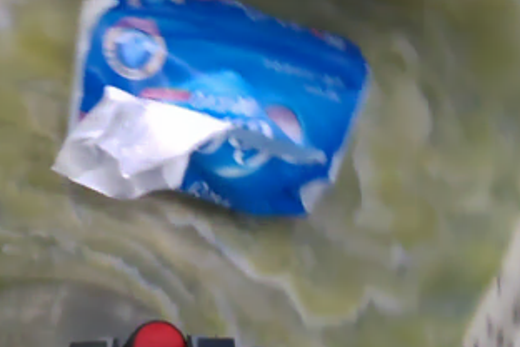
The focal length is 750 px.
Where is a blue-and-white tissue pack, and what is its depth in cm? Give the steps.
Pixel: (219, 90)
Opposite edges: (76, 80), (350, 128)
Span in pixels = √((350 - 76)² + (128 - 80)²) = 278 px
True span ≈ 14.1 cm
Depth = focal length · true span / span in pixels = 750 · 14.1 / 278 = 38.0 cm
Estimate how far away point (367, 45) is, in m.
0.408
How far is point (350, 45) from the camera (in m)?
0.387
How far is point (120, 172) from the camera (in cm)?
39.1
